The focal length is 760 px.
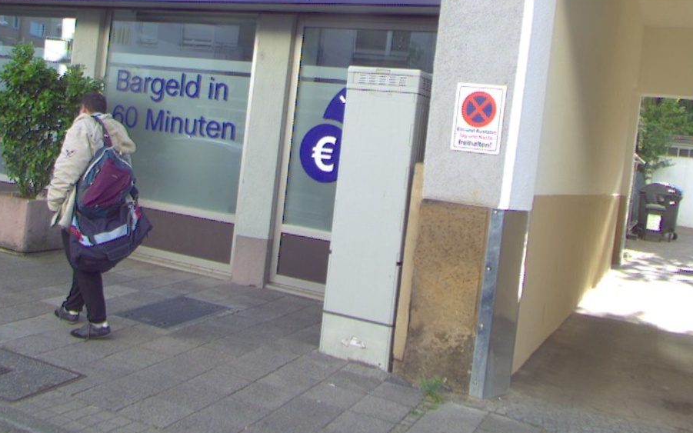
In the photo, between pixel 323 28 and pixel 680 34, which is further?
pixel 680 34

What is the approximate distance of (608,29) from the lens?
8.37m

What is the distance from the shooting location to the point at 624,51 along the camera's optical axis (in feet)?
34.6

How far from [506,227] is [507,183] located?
261 mm

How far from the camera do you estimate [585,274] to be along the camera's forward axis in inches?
356

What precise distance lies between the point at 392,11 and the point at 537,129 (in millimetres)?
1931

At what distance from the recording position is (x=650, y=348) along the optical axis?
7.10 metres

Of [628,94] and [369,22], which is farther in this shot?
[628,94]

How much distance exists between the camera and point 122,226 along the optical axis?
4693 millimetres

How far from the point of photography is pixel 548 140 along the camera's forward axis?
533 cm

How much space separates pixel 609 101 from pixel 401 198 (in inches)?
210

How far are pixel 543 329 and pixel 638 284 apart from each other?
5950mm

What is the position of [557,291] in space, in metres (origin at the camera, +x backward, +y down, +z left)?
(-6.94, 0.63, -1.84)

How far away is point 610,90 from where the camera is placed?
367 inches

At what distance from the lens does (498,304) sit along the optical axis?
4.75 metres

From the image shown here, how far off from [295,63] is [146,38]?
7.72 feet

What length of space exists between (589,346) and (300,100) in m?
3.24

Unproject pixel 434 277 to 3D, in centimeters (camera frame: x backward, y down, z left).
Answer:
(-478, 35, -53)

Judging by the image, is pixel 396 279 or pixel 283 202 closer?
pixel 396 279

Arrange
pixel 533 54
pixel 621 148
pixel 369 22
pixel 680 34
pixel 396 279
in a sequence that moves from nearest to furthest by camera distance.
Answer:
pixel 533 54 → pixel 396 279 → pixel 369 22 → pixel 621 148 → pixel 680 34

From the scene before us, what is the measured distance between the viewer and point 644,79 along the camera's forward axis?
1390 cm

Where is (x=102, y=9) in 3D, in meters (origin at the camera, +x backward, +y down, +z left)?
(-7.46, -2.03, 2.49)

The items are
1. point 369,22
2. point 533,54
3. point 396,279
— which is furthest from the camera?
point 369,22
